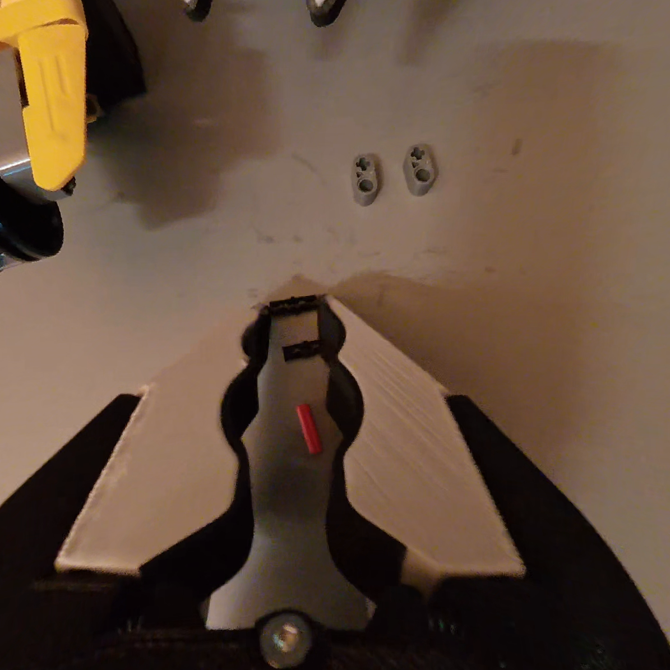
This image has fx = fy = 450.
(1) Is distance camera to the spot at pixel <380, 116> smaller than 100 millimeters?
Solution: no
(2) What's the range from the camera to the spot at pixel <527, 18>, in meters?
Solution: 0.187 meters
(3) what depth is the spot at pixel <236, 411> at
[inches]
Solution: 3.7 inches
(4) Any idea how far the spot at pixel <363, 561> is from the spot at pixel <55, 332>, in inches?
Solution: 5.5 inches
